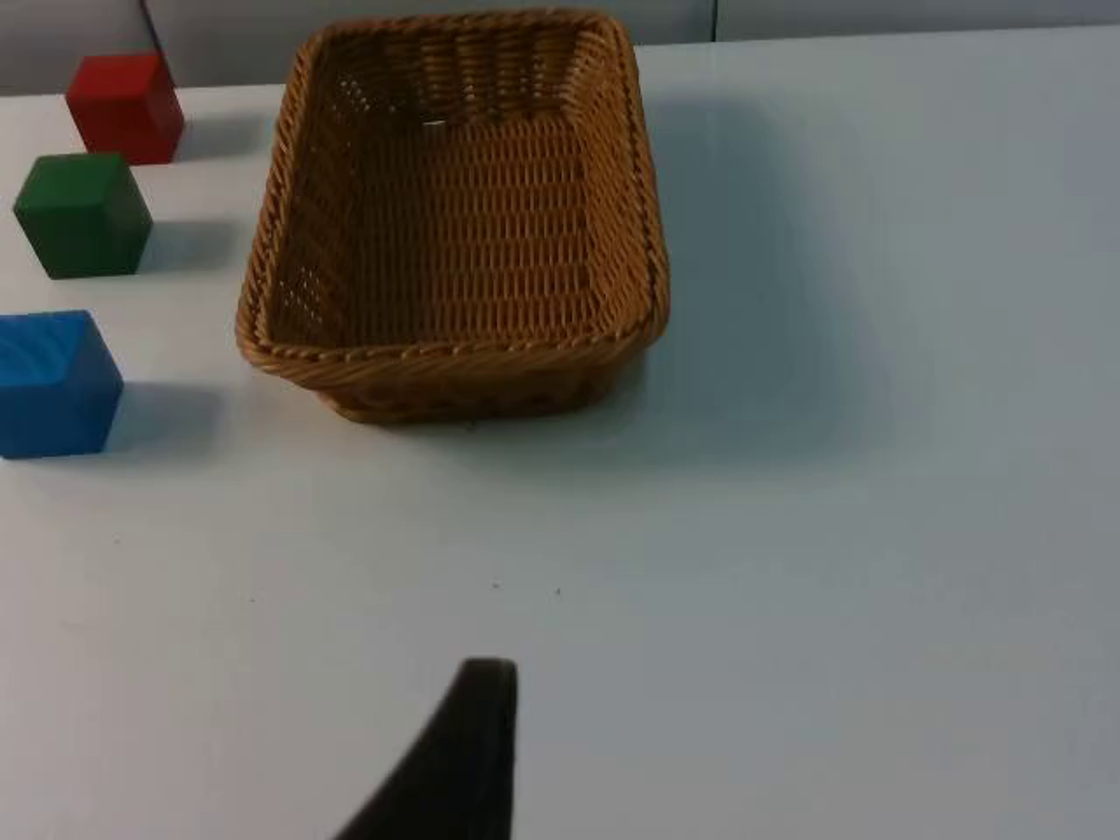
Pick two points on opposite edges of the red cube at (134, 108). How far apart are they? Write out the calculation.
Real size ≈ 6.5 cm
Edge pixels: (73, 113), (179, 106)
Size in pixels = √((179 - 73)² + (113 - 106)²) = 106 px
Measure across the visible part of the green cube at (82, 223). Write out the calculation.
Real size ≈ 6.7 cm
Edge pixels: (79, 155), (86, 276)
Size in pixels = √((86 - 79)² + (276 - 155)²) = 121 px
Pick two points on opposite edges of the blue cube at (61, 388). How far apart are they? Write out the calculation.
Real size ≈ 6.8 cm
Edge pixels: (61, 312), (61, 454)
Size in pixels = 454 - 312 = 142 px
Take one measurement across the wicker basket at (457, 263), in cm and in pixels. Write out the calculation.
Real size ≈ 19.5 cm
Edge pixels: (258, 228), (657, 205)
Size in pixels = √((657 - 258)² + (228 - 205)²) = 400 px
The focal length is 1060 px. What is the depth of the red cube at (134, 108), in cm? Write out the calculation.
Distance = focal length × real size / size in pixels = 1060 × 6.5 / 106 = 65.0 cm
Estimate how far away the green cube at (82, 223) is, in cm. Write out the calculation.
Distance = focal length × real size / size in pixels = 1060 × 6.7 / 121 = 58.7 cm
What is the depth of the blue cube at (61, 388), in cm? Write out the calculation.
Distance = focal length × real size / size in pixels = 1060 × 6.8 / 142 = 50.8 cm
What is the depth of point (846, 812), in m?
0.390
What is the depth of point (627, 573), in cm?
46.2
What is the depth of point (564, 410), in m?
0.524
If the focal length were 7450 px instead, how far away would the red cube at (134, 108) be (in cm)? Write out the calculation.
Distance = focal length × real size / size in pixels = 7450 × 6.5 / 106 = 456.8 cm
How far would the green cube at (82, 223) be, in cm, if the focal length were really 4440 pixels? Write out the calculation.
Distance = focal length × real size / size in pixels = 4440 × 6.7 / 121 = 245.9 cm
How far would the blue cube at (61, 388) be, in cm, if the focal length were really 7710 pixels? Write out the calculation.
Distance = focal length × real size / size in pixels = 7710 × 6.8 / 142 = 369.2 cm
